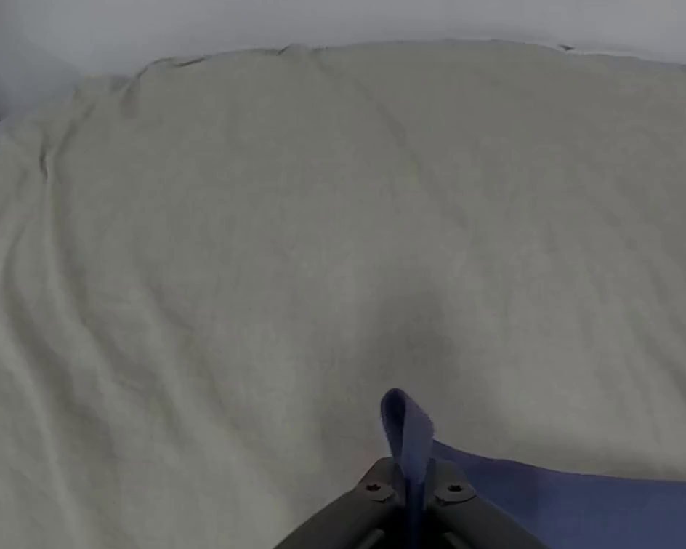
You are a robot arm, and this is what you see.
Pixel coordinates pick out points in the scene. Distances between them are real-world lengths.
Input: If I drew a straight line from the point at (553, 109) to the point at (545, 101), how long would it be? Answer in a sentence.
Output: The point at (553, 109) and the point at (545, 101) sit about 0.9 inches from each other.
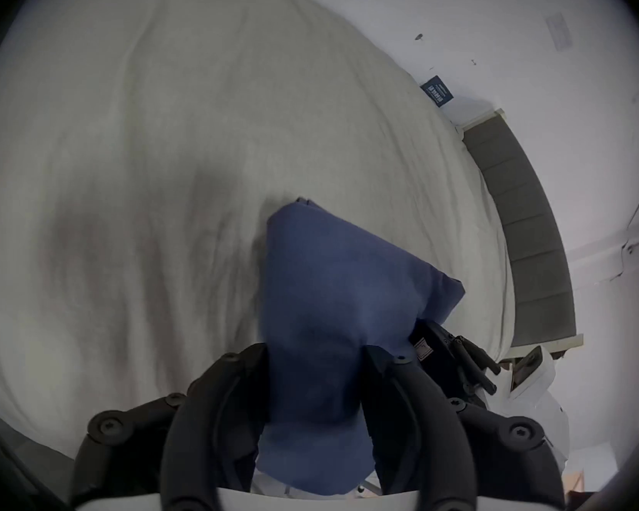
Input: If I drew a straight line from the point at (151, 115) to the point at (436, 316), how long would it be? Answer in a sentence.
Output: The point at (151, 115) and the point at (436, 316) sit about 11.6 inches from each other.
